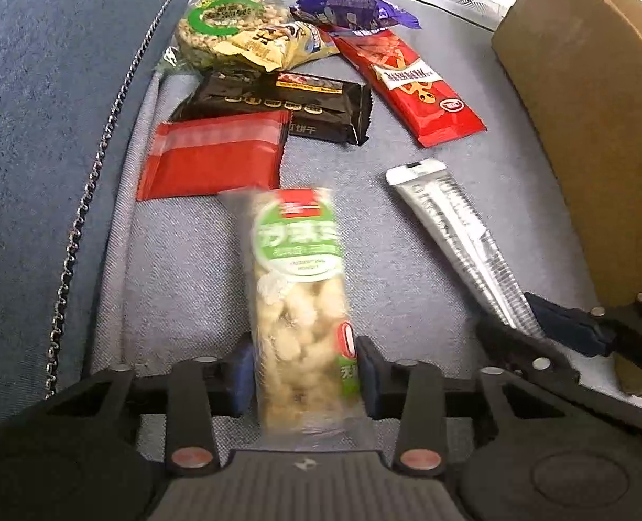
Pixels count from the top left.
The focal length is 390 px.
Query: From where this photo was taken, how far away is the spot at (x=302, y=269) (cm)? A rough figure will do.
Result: 15
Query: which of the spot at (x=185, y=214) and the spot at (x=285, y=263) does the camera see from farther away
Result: spot at (x=185, y=214)
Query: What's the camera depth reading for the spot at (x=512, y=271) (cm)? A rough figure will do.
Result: 21
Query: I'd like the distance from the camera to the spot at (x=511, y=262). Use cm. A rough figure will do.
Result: 21
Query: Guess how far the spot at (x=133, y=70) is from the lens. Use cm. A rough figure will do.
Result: 19
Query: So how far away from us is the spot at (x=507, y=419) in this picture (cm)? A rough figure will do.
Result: 7
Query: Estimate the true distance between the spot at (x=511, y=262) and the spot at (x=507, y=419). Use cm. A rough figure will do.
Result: 17
